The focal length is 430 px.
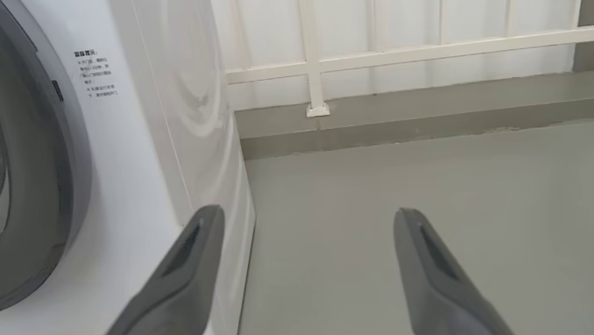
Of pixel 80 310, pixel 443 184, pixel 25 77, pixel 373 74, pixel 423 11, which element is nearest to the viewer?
pixel 25 77

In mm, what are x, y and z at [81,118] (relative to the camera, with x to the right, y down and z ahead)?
(-206, -47, 410)

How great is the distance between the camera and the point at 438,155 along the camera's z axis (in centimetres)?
111.7

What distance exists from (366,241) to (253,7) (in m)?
0.70

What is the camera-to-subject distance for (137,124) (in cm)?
41.6

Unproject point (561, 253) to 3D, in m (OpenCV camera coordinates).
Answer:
(0.450, 0.147, 0.739)

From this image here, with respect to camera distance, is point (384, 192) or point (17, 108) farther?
point (384, 192)

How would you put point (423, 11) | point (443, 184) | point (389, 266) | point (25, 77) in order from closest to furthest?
point (25, 77)
point (389, 266)
point (443, 184)
point (423, 11)

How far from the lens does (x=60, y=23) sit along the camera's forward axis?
0.37 metres

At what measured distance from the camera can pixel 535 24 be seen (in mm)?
1211

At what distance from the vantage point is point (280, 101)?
133.0 cm

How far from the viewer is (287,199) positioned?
3.392 ft

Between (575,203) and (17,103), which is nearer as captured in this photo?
(17,103)

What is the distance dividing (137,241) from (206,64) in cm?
29.1

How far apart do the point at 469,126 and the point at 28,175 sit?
42.88 inches

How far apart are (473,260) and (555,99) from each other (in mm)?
675

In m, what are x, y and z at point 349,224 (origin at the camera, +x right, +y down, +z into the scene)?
(0.109, 0.119, 0.907)

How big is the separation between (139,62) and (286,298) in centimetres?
48.2

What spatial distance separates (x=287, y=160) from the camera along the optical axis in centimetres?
122.0

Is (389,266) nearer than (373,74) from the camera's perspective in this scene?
Yes

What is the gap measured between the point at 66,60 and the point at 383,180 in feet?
2.61

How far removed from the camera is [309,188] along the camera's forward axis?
1065mm

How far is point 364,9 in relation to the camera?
3.852 feet
